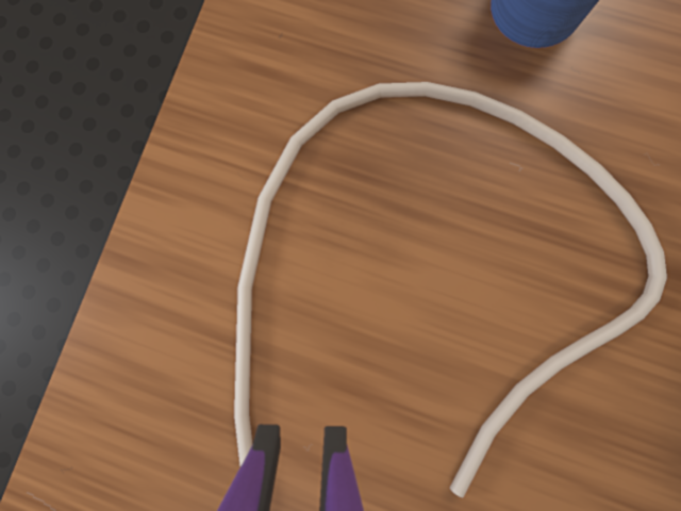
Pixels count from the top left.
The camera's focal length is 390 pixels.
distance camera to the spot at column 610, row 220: 7 inches
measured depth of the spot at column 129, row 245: 7 inches
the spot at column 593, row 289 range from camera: 7 inches
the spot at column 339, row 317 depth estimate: 7 inches
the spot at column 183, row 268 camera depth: 7 inches
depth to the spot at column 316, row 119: 7 inches
